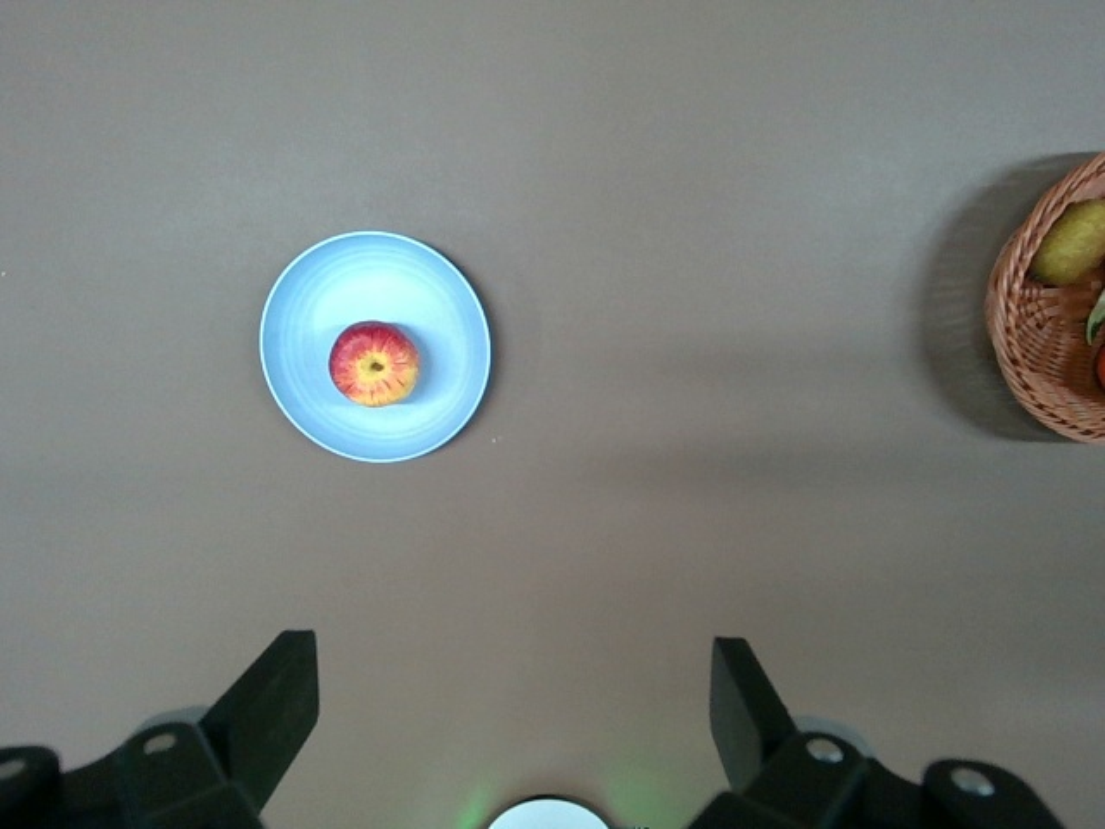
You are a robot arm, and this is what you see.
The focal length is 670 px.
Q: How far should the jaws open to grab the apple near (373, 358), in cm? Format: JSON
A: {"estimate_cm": 7.1}
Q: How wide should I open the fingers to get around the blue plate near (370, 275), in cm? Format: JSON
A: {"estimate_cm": 19.8}
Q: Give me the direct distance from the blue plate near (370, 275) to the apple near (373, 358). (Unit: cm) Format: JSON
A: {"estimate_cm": 8.7}
